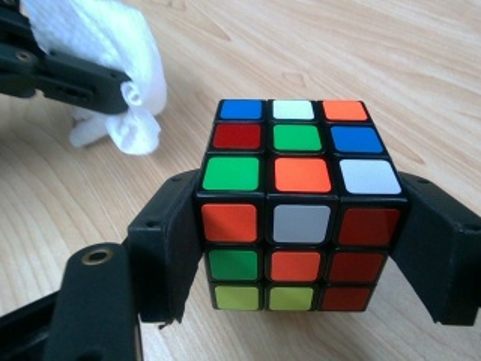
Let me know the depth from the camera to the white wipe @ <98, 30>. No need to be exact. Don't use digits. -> Fifteen centimetres.
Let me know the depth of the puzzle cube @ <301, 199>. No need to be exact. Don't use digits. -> Eight centimetres.
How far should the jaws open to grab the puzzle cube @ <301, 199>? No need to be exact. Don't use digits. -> Five centimetres.
